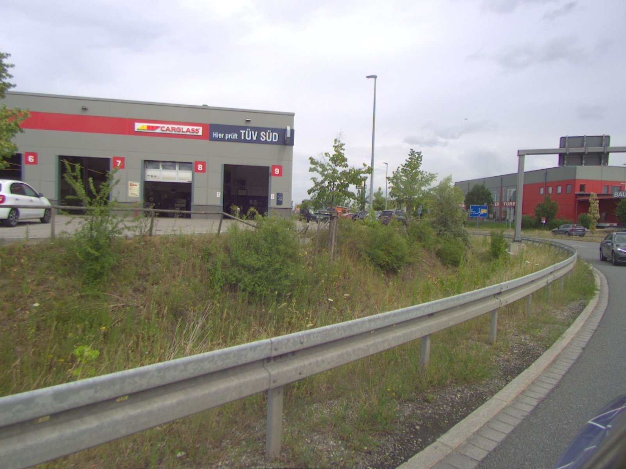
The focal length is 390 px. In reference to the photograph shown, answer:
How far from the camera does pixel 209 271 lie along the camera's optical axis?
9.91 metres

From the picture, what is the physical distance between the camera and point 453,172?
3274cm

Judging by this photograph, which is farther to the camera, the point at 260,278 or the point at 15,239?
the point at 260,278

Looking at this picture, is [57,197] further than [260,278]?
Yes

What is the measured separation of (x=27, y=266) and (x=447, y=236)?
2041cm

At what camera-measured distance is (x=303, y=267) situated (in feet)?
42.2

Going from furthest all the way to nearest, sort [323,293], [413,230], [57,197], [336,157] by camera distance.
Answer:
[57,197] → [413,230] → [336,157] → [323,293]

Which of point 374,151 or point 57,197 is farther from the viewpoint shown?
point 57,197

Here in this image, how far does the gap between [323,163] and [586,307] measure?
9.31 m

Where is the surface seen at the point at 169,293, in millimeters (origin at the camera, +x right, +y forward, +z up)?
(-3332, 8815, -1318)

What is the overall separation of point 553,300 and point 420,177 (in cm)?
1345

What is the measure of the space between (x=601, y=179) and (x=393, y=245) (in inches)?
3009

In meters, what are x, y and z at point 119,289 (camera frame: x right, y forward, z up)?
(-4.32, 8.40, -1.17)

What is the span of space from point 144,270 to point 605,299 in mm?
10606

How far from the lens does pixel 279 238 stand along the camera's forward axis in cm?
1143

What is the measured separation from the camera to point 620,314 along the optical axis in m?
7.48

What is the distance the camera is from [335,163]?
48.2 feet

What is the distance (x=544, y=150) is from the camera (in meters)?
29.4

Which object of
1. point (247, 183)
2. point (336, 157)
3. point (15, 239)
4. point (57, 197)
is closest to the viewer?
point (15, 239)

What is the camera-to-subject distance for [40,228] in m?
12.0

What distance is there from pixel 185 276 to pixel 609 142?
30.8 m

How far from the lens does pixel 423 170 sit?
2087cm

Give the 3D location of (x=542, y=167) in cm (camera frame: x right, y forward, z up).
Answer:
(4681, 8262, 1317)
